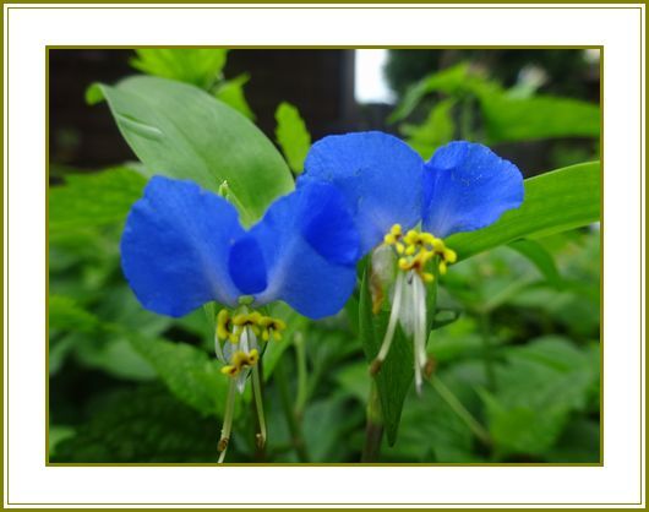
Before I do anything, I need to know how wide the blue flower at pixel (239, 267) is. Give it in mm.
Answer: 22
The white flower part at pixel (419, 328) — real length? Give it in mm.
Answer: 11
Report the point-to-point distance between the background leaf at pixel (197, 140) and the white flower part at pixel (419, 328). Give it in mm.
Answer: 33
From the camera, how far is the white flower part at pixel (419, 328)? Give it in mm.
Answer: 98
